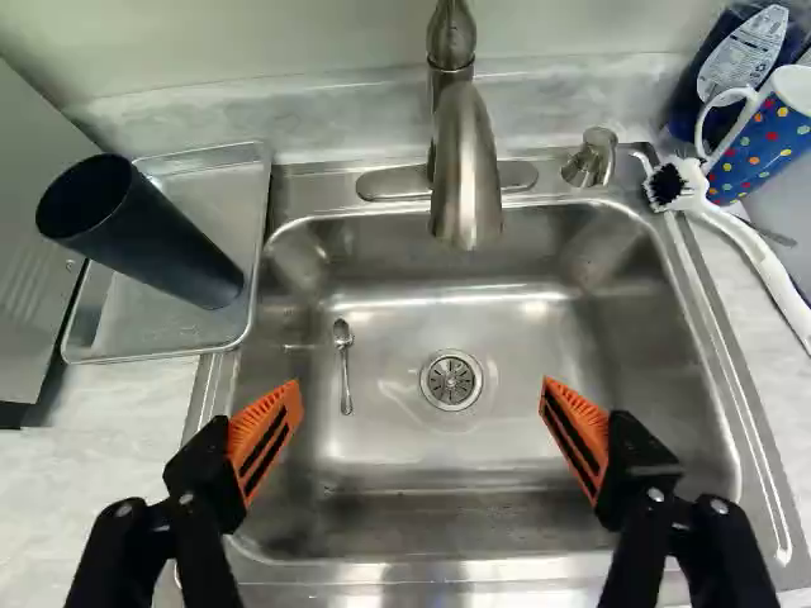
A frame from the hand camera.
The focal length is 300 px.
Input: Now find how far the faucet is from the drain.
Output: Best guess: 40.3 cm.
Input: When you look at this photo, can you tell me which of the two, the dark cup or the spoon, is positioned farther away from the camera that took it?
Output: The spoon, it's more distant.
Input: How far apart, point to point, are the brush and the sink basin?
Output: The distance is about 42.9 cm.
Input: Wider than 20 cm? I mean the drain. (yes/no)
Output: no
